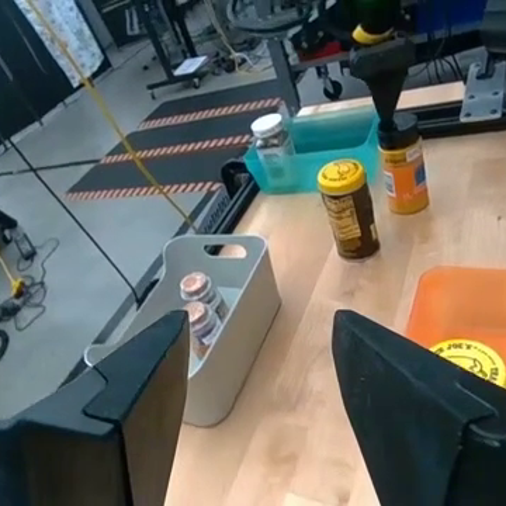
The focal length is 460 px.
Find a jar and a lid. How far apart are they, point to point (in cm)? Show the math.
Jar: pixel (345, 194), depth ≈ 47.1 cm
Lid: pixel (472, 356), depth ≈ 26.5 cm
Offset in the image plane ≈ 12.4 cm
Depth offset = 47.1 − 26.5 = 20.6 cm
Total distance = √(offset in the image plane² + depth offset²) = √(12.4² + 20.6²) = 24.0 cm
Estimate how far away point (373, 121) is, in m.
0.684
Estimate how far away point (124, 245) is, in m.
2.498
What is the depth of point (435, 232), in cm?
51.3
